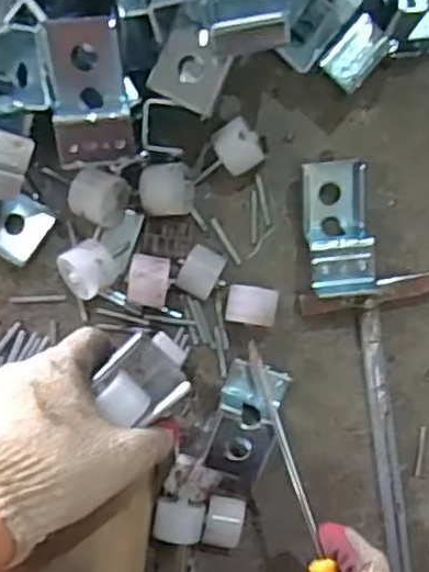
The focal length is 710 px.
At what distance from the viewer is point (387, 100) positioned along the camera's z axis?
53.3cm

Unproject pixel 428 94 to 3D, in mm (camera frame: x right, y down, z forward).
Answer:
(159, -140, 535)

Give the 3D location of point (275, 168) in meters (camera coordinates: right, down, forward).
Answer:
(0.045, -0.084, 0.526)

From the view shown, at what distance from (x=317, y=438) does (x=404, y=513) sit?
0.09 m

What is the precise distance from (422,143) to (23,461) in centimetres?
36.5

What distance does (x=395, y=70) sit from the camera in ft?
1.75

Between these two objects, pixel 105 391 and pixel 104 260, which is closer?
pixel 105 391

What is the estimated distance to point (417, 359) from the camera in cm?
52.4

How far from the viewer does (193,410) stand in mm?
514

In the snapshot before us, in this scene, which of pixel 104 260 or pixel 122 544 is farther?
pixel 104 260

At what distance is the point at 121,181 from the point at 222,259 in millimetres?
86

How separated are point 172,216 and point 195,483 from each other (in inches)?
7.38

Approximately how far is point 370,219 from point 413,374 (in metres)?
0.12

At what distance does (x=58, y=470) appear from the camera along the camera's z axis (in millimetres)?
350

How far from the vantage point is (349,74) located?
49.2 centimetres

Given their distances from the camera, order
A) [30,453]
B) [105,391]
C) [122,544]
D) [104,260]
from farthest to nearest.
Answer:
[104,260]
[122,544]
[105,391]
[30,453]

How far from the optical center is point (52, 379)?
0.38 meters

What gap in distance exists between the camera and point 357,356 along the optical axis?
521 mm

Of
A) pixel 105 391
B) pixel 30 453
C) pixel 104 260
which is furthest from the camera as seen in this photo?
pixel 104 260

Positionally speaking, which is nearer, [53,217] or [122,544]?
[122,544]

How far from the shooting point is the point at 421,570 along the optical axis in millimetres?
511

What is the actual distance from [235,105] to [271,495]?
0.28m

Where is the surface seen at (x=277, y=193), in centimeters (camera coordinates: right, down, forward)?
(4.6, -6.6, 52.6)
